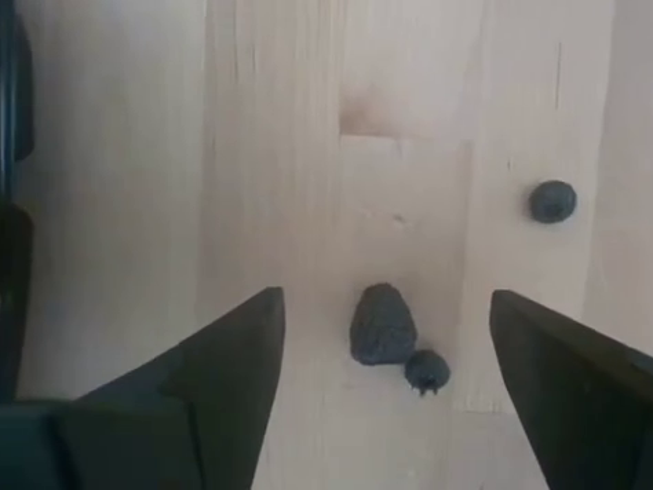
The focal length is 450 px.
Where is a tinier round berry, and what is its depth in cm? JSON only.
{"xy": [426, 372], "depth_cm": 15.5}
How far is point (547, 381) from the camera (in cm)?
8.1
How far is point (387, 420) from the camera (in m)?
0.165
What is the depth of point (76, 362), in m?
0.160
